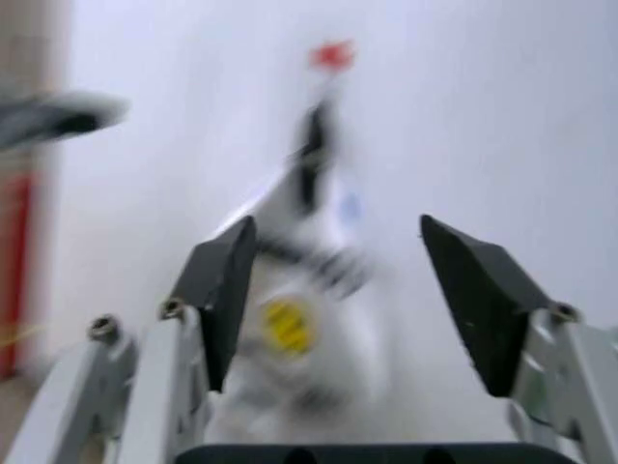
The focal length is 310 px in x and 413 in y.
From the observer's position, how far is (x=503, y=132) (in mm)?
387

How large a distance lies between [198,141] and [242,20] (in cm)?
18.3

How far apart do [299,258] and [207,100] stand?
294 millimetres

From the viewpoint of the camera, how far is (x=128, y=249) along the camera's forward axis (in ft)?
2.283

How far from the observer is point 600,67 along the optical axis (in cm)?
34.8

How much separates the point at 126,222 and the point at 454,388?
2.243 feet

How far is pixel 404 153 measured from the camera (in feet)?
1.435

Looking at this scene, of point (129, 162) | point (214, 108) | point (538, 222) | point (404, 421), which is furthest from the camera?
point (129, 162)

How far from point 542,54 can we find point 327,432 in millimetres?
449

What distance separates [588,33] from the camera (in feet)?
1.152

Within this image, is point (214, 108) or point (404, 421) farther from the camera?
point (214, 108)

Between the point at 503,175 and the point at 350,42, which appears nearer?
the point at 503,175

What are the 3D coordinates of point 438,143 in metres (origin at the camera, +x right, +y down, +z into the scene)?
(0.177, -0.091, 0.418)

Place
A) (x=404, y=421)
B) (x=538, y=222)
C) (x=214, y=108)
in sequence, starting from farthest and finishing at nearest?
(x=214, y=108), (x=404, y=421), (x=538, y=222)

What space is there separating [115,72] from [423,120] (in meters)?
0.675

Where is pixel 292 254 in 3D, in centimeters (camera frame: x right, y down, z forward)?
(-2.3, 2.5, 50.6)

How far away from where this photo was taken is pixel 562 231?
0.364 m

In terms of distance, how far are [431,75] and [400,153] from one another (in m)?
0.085

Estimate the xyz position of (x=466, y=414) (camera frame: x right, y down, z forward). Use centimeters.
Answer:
(20.9, 17.6, 40.6)

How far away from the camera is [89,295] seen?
766 millimetres

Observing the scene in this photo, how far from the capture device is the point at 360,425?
0.406 m

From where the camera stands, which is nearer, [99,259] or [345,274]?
[345,274]

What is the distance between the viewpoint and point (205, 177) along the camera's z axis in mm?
592
